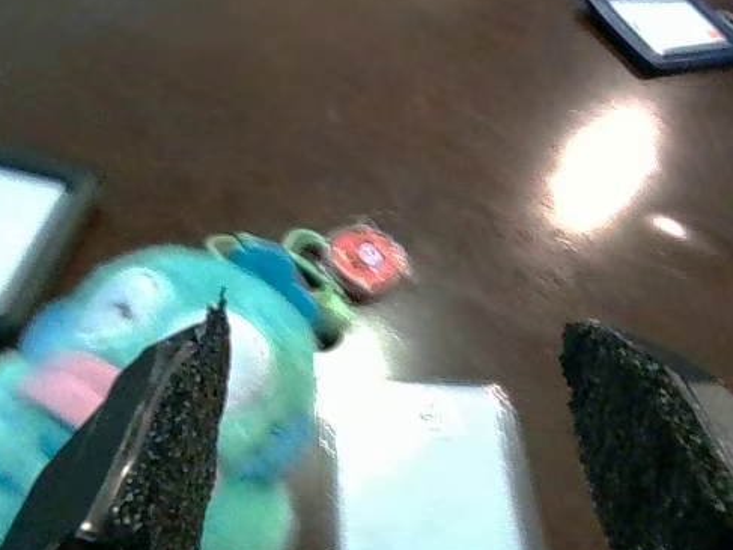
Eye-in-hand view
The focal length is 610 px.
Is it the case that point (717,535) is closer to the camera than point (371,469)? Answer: Yes.
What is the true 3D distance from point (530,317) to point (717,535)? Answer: 5.1 in.
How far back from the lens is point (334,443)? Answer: 6.2 in.
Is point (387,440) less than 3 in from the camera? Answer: No.
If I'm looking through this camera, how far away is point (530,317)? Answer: 7.8 in.
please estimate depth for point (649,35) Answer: 13.8 in.
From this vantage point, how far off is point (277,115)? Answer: 9.2 in.
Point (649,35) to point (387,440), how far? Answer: 12.0 in.
